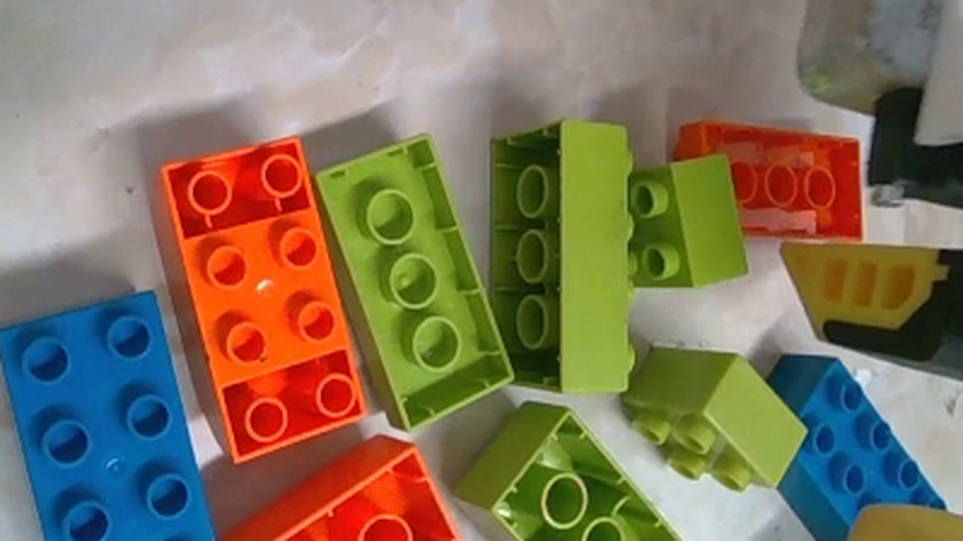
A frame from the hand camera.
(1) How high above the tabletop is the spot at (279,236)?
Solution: 0.022m.
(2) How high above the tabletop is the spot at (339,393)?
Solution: 0.021m.
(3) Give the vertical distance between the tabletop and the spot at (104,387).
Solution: 0.019m.
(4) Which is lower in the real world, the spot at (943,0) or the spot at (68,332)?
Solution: The spot at (68,332).
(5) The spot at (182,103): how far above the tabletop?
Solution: 0.000m.
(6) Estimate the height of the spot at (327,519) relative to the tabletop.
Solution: 0.015m.
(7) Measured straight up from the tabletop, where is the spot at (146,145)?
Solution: 0.000m.
